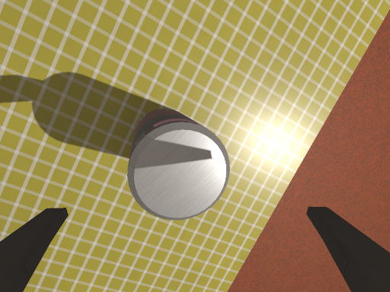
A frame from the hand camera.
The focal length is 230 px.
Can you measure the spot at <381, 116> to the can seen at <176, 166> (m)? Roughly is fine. The distance separating the spot at <381, 116> and the can seen at <176, 166> is roughly 1.57 m.
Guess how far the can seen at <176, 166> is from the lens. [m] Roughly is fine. Looking through the camera, the can seen at <176, 166> is about 0.14 m away.
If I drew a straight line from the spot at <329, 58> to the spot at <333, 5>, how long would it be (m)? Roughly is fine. Between the spot at <329, 58> and the spot at <333, 5>, the distance is 0.06 m.
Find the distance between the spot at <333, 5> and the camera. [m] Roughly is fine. The distance between the lens and the spot at <333, 5> is 0.27 m.
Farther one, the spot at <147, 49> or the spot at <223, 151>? For the spot at <147, 49> versus the spot at <223, 151>, the deeper object is the spot at <147, 49>.
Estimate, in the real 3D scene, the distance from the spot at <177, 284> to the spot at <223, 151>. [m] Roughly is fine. Taking depth into account, the spot at <177, 284> and the spot at <223, 151> are 0.25 m apart.
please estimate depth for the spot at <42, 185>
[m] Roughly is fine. The spot at <42, 185> lies at roughly 0.24 m from the camera.
